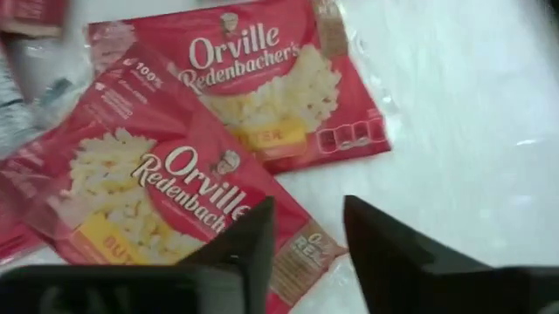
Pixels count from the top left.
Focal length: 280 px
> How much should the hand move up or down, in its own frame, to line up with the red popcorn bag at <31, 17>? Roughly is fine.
up by 0.08 metres
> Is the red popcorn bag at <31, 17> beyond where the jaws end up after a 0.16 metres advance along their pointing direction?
no
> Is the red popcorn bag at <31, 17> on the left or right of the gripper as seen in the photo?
left
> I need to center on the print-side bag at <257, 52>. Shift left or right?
left
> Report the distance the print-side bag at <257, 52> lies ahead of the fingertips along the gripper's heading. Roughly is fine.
0.07 metres
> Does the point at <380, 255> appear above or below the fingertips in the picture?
below
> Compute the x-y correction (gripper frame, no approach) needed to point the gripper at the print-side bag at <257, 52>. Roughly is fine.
left by 0.02 metres and up by 0.06 metres
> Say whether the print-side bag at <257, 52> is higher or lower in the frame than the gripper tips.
higher
